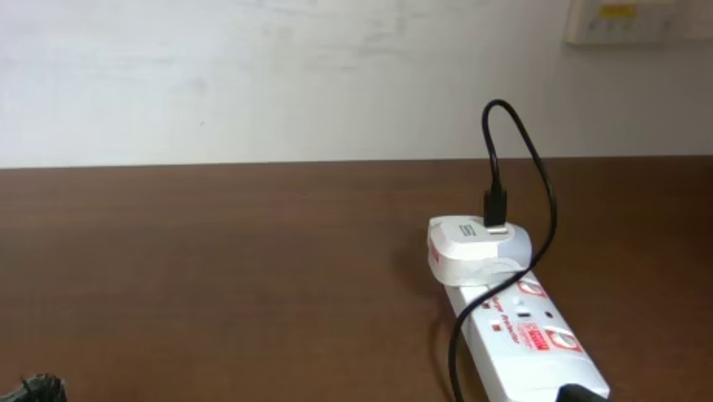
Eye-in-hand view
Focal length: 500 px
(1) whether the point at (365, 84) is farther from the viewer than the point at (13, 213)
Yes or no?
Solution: Yes
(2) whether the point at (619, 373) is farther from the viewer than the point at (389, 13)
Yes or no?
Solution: No
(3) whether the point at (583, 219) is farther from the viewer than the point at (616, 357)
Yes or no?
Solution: Yes
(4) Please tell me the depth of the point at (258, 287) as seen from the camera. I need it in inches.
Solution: 15.6 inches
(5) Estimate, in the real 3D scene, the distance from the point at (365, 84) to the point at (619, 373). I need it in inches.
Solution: 15.4 inches
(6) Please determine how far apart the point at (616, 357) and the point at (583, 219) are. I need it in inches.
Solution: 7.9 inches
